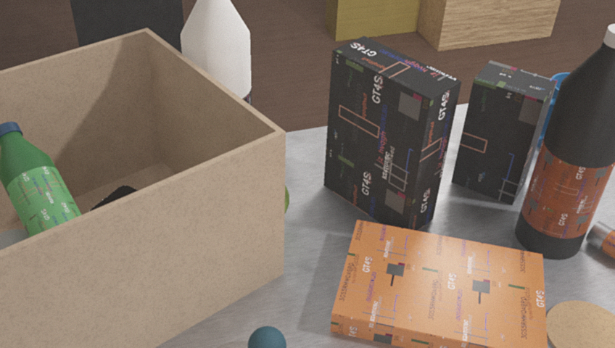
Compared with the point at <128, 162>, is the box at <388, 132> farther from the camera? No.
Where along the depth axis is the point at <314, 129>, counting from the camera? 108.8 centimetres.
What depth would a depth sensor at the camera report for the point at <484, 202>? 95.8 centimetres.
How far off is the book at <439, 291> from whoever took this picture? 77.9 centimetres.
